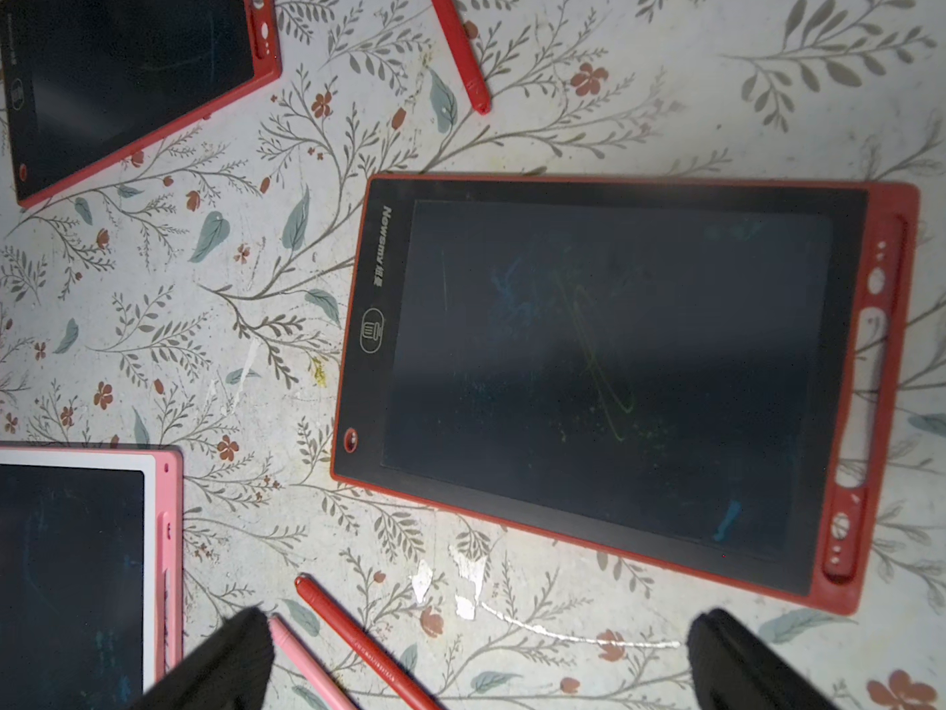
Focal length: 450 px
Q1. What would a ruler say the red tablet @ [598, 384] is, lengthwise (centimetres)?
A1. around 22.4 centimetres

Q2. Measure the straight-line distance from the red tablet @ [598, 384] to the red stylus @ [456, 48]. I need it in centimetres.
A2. around 16.1 centimetres

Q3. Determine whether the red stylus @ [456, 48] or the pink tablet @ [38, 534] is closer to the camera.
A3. the red stylus

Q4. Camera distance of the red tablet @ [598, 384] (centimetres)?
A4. around 18.8 centimetres

